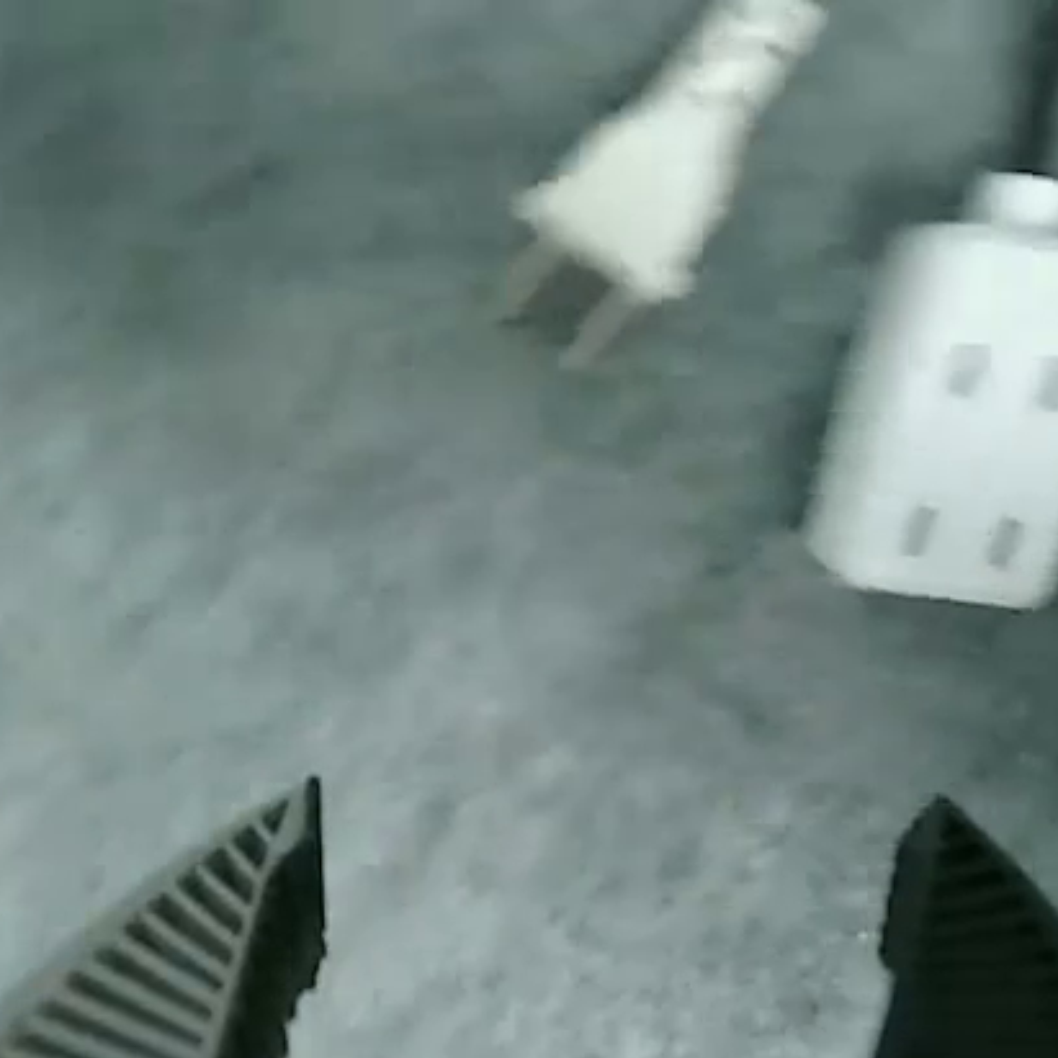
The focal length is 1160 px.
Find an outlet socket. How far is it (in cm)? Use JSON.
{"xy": [984, 413], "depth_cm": 14.5}
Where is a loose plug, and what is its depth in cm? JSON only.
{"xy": [657, 189], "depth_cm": 14.6}
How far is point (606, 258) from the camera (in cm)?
15.0
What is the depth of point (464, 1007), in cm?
21.4
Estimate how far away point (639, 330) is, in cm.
15.6
